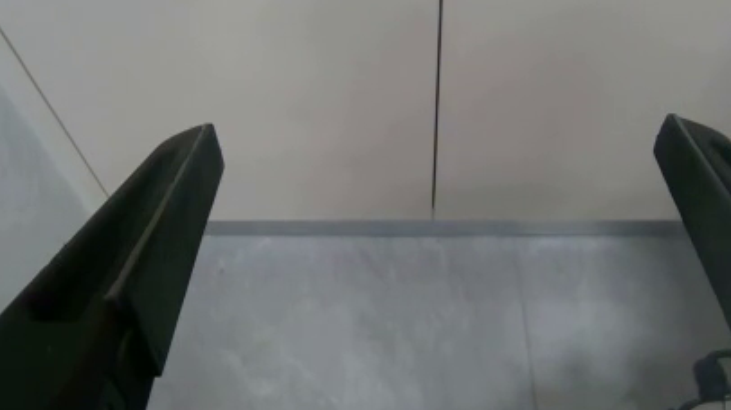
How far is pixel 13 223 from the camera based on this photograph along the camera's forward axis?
60.4cm

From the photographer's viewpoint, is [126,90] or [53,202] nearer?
[126,90]

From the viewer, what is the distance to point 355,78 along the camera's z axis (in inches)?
21.32

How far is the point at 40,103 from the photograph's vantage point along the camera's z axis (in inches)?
22.37

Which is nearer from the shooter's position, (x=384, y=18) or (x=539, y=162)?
(x=384, y=18)

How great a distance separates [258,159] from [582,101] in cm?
34.0

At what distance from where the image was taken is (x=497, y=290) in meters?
0.774

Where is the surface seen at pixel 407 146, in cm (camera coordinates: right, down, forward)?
(4.5, -6.3, 61.7)

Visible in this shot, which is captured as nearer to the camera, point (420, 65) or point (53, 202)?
point (420, 65)

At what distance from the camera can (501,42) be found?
1.660 ft

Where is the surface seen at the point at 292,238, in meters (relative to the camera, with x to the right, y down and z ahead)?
(-0.100, 0.045, 0.827)

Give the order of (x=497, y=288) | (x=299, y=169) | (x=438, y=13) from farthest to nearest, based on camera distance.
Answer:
(x=497, y=288) > (x=299, y=169) > (x=438, y=13)

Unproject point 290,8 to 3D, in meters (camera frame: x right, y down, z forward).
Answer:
(-0.062, -0.164, 0.481)

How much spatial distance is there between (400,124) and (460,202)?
151 millimetres

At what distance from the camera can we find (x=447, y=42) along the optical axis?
0.507m

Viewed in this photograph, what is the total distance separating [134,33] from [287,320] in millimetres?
398

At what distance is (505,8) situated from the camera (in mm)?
477

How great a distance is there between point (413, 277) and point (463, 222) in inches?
4.14

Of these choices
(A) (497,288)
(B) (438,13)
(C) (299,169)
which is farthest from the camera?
(A) (497,288)

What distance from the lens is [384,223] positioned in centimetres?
81.4

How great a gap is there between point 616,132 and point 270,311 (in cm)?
46.6

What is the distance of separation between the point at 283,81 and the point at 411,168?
17.8cm

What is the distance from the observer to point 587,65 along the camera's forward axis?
525 mm
